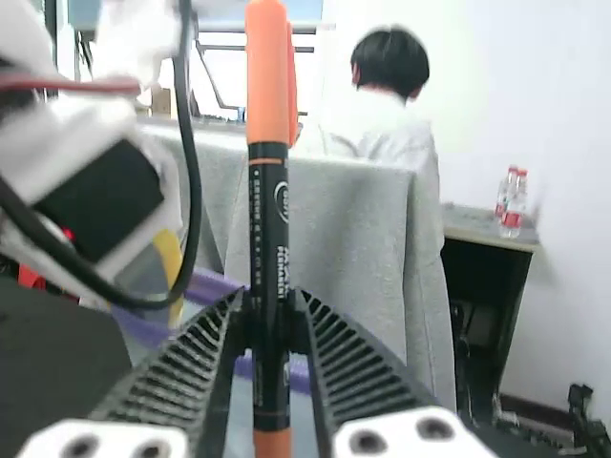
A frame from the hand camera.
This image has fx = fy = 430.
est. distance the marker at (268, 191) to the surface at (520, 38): 1.90 m
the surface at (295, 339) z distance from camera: 0.13 m
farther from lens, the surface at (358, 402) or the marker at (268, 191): The marker at (268, 191)
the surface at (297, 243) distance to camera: 0.67 m
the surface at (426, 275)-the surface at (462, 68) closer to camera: The surface at (426, 275)
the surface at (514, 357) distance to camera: 1.63 m
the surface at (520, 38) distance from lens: 1.68 m
